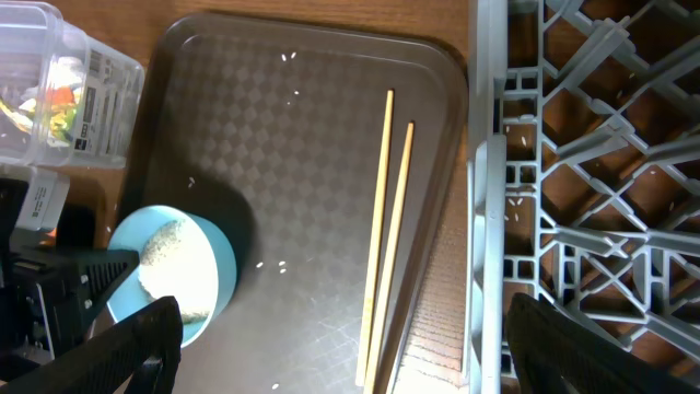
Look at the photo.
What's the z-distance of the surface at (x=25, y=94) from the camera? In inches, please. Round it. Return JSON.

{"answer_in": 14}

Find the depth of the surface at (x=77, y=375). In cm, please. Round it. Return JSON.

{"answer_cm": 6}

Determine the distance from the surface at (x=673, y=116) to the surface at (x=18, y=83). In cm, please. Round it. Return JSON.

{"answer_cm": 62}

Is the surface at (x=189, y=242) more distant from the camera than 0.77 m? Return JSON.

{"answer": false}

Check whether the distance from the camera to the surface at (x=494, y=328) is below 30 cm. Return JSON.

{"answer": true}

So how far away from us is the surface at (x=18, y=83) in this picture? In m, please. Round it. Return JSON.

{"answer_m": 0.41}

